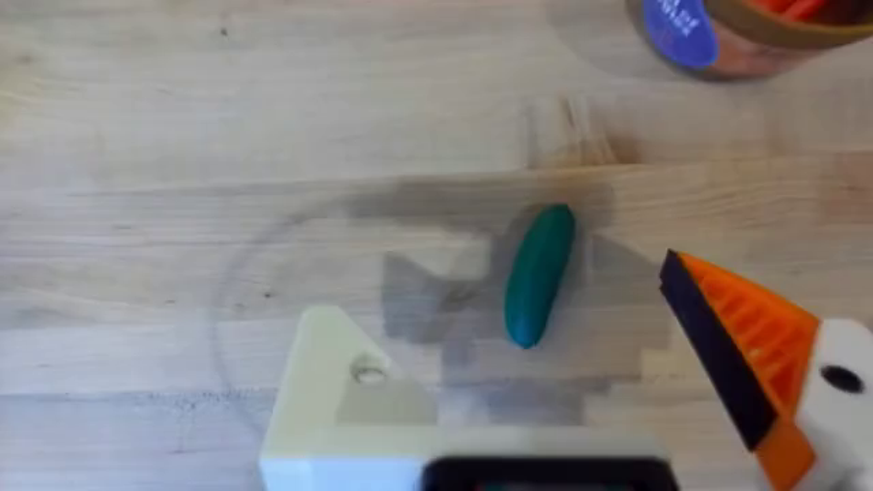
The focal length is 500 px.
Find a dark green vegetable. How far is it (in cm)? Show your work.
Location: (538, 273)
Endpoints: (511, 339), (563, 203)
Span in pixels = √((563 - 511)² + (339 - 203)²) = 146 px
Physical span ≈ 8.9 cm
Distance from the camera = focal length · physical span / span in pixels = 500 · 8.9 / 146 = 30.5 cm
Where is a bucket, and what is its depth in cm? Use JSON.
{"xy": [744, 40], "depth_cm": 24.8}
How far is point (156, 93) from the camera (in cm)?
33.9
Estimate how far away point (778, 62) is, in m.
0.26
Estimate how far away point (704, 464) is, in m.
0.32
